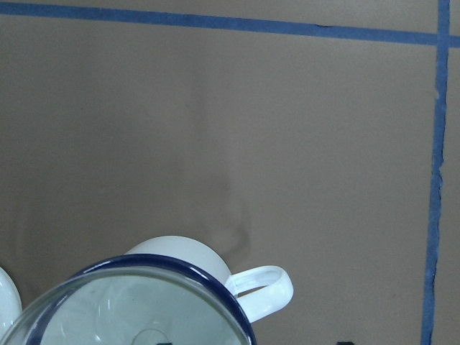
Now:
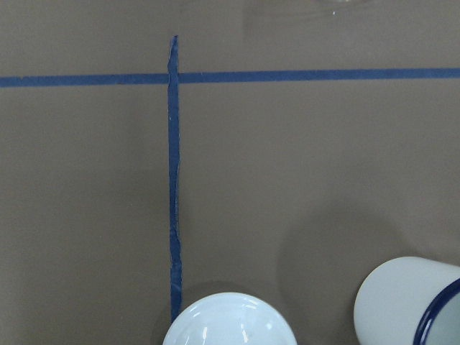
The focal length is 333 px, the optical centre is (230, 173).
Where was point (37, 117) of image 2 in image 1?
out of view
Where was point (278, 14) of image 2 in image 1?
out of view
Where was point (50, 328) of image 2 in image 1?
out of view
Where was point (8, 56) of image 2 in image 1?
out of view
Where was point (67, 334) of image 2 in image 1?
out of view
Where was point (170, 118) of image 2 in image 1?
out of view
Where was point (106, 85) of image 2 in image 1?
out of view
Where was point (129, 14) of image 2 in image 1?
out of view
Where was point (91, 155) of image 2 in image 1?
out of view
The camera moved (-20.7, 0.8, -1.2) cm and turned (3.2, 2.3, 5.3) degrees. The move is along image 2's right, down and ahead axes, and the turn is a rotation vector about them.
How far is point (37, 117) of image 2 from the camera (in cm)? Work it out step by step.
Match in image 1: out of view, so can't triangulate
Depth by eye ≈ 25.5 cm
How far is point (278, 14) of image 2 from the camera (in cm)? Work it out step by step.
Match in image 1: out of view, so can't triangulate
Depth by eye ≈ 27.1 cm
